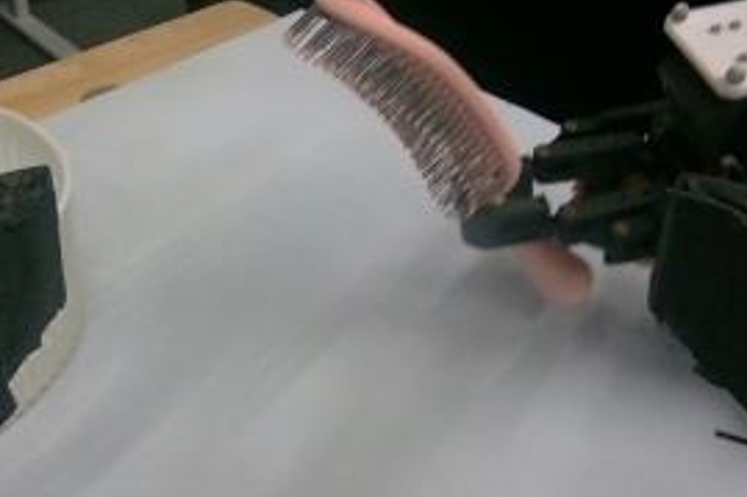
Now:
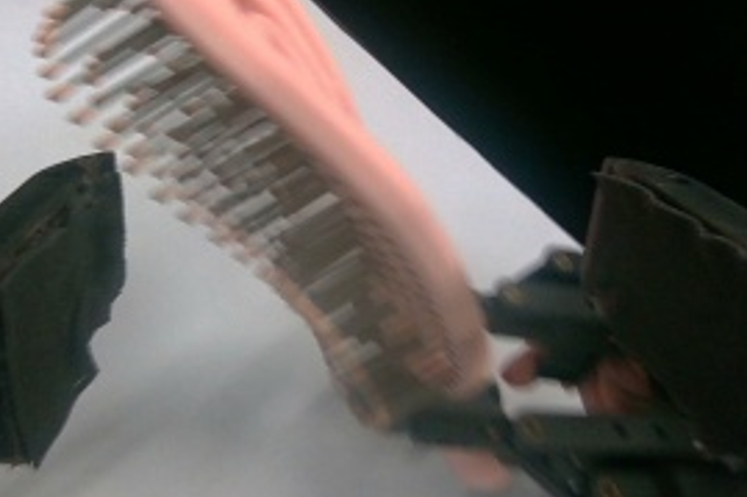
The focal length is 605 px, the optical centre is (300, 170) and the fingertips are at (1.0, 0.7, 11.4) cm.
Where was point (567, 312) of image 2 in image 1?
[582, 151]
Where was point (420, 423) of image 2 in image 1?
[511, 228]
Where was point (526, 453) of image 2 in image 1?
[572, 226]
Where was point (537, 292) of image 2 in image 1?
[560, 147]
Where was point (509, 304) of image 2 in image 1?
[543, 158]
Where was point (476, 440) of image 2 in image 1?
[541, 229]
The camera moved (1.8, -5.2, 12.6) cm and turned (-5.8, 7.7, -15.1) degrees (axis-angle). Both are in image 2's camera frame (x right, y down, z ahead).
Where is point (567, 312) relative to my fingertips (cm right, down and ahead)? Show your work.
Match in image 1: (582, 151)
Lens distortion: small
Without the rotation = (582, 151) rotated by (5.8, -7.7, 15.1) degrees = (493, 153)
Disparity in y = 153 - 312 = -159 px
Pixels from centre = 153 - 170 = -17 px
Depth = (focal length · move down - pixels from centre · move ahead) / disparity = (605 · (-5.2) - (-17) · 12.6) / (-159) = (-3146 - (-214.2)) / (-159) = -2931.8 / (-159) = 18.4 cm
Right of the camera = (x - centre x) · depth / focal length = (567 - 300) · 18.4 / 605 = 8.1 cm
Down from the camera = (y - centre y) · depth / focal length = (312 - 170) · 18.4 / 605 = 4.3 cm
Offset = (right, down, depth) - fingertips = (8.1, 4.3, 18.4) - (1.0, 0.7, 11.4) = (7.1, 3.6, 7.0) cm
Between the fingers? no
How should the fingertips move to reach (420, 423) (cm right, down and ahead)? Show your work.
Match in image 1: (511, 228)
Lens distortion: small
Without the rotation = (511, 228) rotated by (5.8, -7.7, 15.1) degrees = (410, 206)
Disparity in y = 206 - 423 = -217 px
Pixels from centre = 206 - 170 = 36 px
Depth = (focal length · move down - pixels from centre · move ahead) / disparity = (605 · (-5.2) - 36 · 12.6) / (-217) = (-3146 - 453.6) / (-217) = -3599.6 / (-217) = 16.6 cm
Right of the camera = (x - centre x) · depth / focal length = (420 - 300) · 16.6 / 605 = 3.3 cm
Down from the camera = (y - centre y) · depth / focal length = (423 - 170) · 16.6 / 605 = 6.9 cm
Offset = (right, down, depth) - fingertips = (3.3, 6.9, 16.6) - (1.0, 0.7, 11.4) = (2.3, 6.2, 5.2) cm
Between the fingers? no
